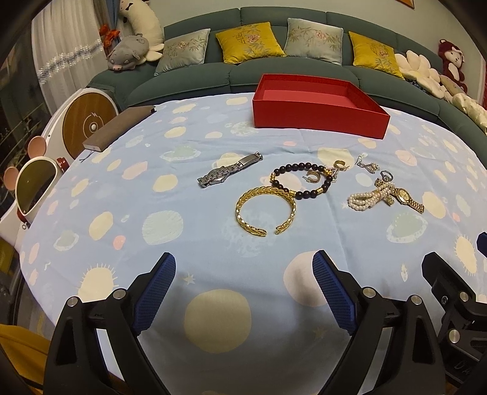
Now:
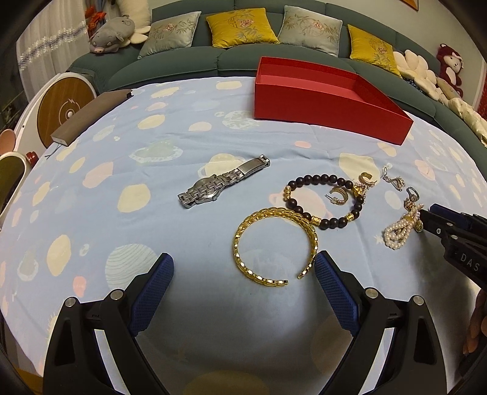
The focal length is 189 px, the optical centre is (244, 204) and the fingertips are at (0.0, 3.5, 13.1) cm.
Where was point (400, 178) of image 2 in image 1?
[374, 164]
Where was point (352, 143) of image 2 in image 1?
[333, 140]
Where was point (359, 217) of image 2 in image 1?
[328, 190]
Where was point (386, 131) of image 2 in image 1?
[367, 128]
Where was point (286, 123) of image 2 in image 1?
[279, 129]
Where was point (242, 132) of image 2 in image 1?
[244, 138]
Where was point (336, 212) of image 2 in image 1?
[310, 187]
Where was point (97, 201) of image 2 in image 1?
[136, 187]
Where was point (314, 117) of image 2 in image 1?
[303, 123]
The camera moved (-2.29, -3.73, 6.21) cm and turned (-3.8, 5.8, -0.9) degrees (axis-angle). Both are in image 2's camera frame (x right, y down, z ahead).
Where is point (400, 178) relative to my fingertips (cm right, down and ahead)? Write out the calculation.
In image 1: (374, 164)
Lens distortion: too large to triangulate
Estimated depth ≈ 16.5 cm
Right of the camera ≈ 18.4 cm
Down from the camera ≈ -3.0 cm
Offset = (right, down, depth) − fingertips = (18.4, -3.0, 16.5) − (0.0, 3.5, 13.1) = (18.4, -6.5, 3.4) cm
Between the fingers? no
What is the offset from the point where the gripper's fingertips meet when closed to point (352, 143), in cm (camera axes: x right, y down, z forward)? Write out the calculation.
In image 1: (333, 140)
Lens distortion: too large to triangulate
Estimated depth ≈ 20.0 cm
Right of the camera ≈ 13.5 cm
Down from the camera ≈ -7.6 cm
Offset = (right, down, depth) − fingertips = (13.5, -7.6, 20.0) − (0.0, 3.5, 13.1) = (13.5, -11.1, 6.9) cm
Between the fingers? no
